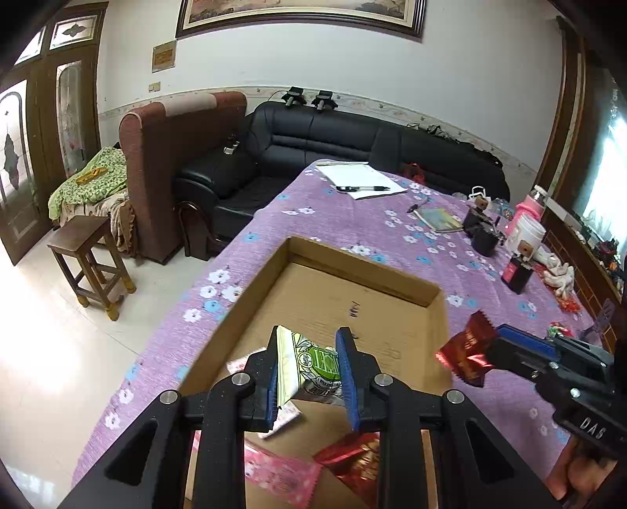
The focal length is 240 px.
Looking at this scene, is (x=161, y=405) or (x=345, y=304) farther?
(x=345, y=304)

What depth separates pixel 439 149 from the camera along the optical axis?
1204 millimetres

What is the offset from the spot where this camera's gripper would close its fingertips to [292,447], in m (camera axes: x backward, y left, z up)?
(-0.019, 0.013, -0.103)

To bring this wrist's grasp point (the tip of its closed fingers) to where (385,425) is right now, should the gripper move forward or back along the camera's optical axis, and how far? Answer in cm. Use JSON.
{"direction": "back", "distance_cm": 7.1}

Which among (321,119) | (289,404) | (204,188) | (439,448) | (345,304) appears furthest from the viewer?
(321,119)

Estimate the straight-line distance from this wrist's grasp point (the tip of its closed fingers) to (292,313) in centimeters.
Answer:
12.1

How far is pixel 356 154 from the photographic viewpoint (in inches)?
51.02

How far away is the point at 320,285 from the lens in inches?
11.27

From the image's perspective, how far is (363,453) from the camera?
0.436ft

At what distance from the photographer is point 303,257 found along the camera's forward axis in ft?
0.99

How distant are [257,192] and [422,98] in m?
1.27

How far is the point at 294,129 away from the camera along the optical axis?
1290mm

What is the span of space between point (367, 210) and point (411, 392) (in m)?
0.43

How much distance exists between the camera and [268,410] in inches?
2.63

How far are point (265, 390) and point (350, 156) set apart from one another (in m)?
1.45

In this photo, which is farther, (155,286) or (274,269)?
(155,286)

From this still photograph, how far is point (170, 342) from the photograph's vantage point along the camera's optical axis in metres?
0.20

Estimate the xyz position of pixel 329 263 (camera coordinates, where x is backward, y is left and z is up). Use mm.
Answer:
(-293, -24, 7)

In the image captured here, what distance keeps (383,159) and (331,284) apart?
4.089 feet

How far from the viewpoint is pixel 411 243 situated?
39.5cm

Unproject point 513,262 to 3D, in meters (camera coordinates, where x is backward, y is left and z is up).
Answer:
(-0.329, -0.379, 0.013)

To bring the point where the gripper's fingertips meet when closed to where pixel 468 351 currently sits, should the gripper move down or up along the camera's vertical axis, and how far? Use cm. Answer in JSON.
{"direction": "down", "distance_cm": 2.0}

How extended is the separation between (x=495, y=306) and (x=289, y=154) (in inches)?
53.46

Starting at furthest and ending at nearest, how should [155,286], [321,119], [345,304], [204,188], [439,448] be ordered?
[321,119] → [155,286] → [204,188] → [345,304] → [439,448]

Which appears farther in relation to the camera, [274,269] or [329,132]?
[329,132]

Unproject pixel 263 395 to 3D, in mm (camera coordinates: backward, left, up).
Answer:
(-72, 15, -42)

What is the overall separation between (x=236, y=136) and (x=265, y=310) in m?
1.52
